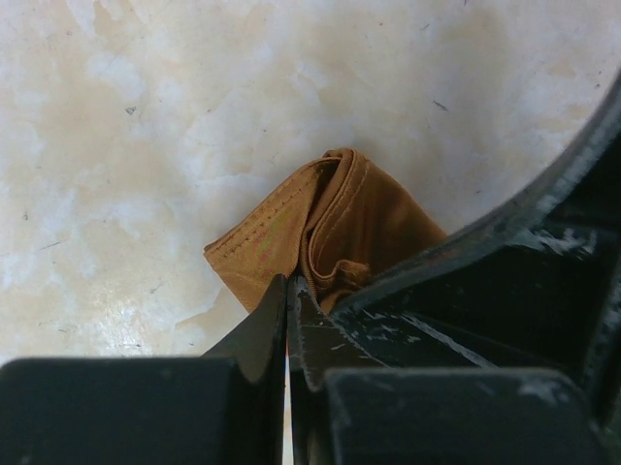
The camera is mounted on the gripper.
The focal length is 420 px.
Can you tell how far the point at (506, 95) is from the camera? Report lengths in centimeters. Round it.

It's about 18 centimeters away.

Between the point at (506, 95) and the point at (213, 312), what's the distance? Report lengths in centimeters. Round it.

It's about 15 centimeters.

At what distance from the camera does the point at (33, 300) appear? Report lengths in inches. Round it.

I'd say 7 inches.

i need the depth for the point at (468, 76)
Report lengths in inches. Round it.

About 7 inches from the camera.

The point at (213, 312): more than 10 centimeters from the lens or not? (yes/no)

yes

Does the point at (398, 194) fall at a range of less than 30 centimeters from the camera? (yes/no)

yes

